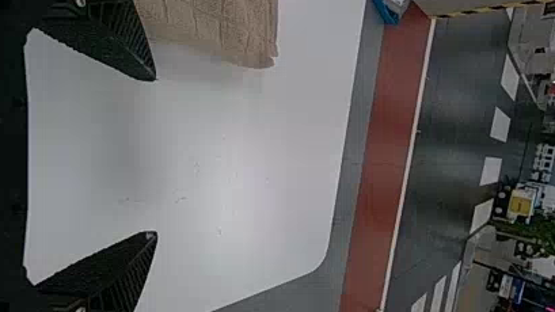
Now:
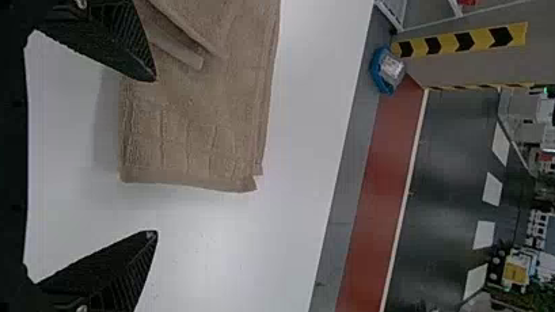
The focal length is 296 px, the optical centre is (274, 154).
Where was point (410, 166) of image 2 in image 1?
[417, 103]
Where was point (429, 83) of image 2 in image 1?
[435, 11]
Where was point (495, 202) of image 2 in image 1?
[503, 138]
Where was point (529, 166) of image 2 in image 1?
[538, 99]
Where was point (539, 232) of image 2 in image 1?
[545, 166]
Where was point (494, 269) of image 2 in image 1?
[500, 203]
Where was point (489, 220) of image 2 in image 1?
[496, 156]
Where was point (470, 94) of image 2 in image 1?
[479, 21]
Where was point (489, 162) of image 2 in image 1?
[497, 97]
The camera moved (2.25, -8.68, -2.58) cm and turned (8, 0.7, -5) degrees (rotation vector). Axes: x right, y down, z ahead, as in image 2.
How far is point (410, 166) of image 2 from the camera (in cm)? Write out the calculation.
Same point in image 1: (417, 103)
Lens distortion: small
Without the rotation = (417, 103) rotated by (-8, -0.7, 5) degrees = (413, 157)
Disparity in y = 157 - 166 = -9 px, too small to triangulate
Estimated depth ≈ 289.3 cm
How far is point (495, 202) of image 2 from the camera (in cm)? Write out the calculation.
Same point in image 1: (503, 138)
Lens distortion: small
Without the rotation = (503, 138) rotated by (-8, -0.7, 5) degrees = (498, 199)
Disparity in x = 498 - 495 = 3 px, too small to triangulate
Estimated depth ≈ 671.6 cm
